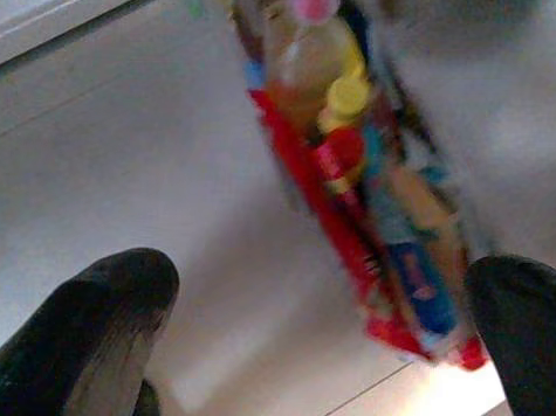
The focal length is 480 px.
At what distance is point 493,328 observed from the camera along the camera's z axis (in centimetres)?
9.3

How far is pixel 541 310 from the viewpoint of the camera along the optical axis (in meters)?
0.08

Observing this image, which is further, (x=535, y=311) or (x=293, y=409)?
(x=293, y=409)

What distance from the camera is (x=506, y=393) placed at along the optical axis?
0.289ft

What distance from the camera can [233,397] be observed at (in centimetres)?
63.7

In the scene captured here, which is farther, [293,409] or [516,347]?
[293,409]

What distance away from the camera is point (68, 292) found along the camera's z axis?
0.07 meters

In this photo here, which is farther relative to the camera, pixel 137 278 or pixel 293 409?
pixel 293 409

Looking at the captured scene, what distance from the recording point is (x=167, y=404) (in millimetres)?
635

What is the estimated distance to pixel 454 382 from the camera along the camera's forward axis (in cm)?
63.8

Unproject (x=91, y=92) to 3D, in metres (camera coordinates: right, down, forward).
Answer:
(-0.268, -0.165, 0.687)

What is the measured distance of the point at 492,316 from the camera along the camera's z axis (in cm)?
9.3

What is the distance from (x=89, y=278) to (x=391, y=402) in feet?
2.11

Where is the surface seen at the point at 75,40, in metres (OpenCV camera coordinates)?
(-0.292, -0.242, 0.691)

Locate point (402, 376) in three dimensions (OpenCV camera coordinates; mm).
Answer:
(171, 233, 640)

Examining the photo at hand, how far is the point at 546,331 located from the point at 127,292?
2.68 inches

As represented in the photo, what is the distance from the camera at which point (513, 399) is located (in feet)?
0.28

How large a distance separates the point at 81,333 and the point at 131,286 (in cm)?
1.5
